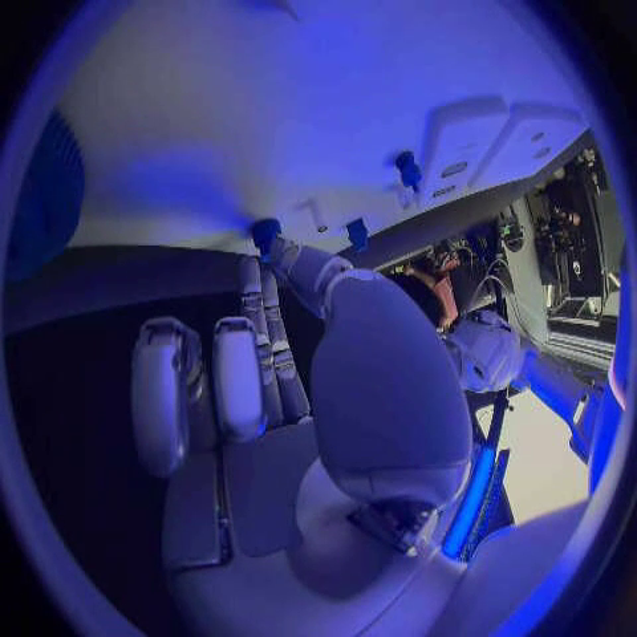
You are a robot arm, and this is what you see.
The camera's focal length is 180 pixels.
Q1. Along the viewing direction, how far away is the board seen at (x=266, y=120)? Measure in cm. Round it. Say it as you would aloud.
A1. Five centimetres

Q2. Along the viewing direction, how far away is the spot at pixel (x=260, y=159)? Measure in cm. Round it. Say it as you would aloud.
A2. Seven centimetres

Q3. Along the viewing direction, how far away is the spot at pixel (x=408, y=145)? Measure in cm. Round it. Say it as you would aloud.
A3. Eight centimetres

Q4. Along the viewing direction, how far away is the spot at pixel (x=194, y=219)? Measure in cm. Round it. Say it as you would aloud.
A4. Nine centimetres

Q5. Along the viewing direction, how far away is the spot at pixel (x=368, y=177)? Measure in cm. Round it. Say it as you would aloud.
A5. Eleven centimetres

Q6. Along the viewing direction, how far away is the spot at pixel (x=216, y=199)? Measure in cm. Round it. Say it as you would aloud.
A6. Eight centimetres

